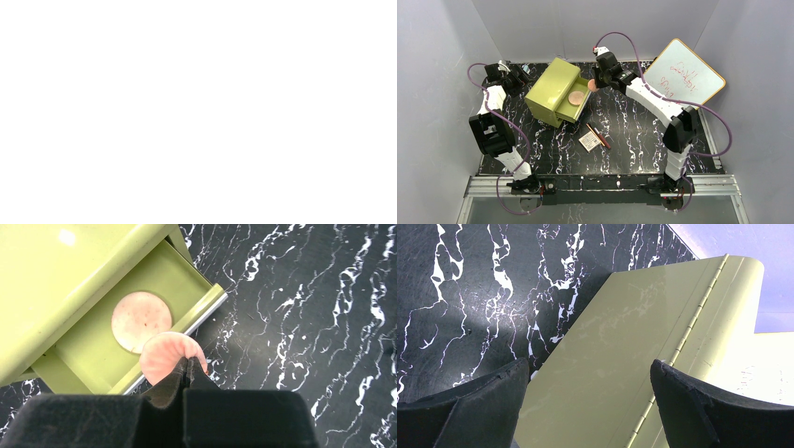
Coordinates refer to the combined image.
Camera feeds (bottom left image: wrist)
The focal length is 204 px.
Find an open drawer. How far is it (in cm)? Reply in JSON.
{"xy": [154, 280], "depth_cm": 28.8}
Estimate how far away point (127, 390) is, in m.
0.24
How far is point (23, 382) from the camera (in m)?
0.41
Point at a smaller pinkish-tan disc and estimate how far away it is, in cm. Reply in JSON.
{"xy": [164, 353], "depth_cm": 15.4}
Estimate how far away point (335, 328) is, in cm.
33.6
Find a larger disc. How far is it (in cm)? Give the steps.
Position in the image: (140, 321)
Endpoints: (115, 339), (162, 301)
Span in pixels = sqrt((162 - 115)**2 + (339 - 301)**2) = 60 px
Real span ~ 8.6 cm
Distance from the camera = focal length * real span / span in pixels = 204 * 8.6 / 60 = 29.2 cm
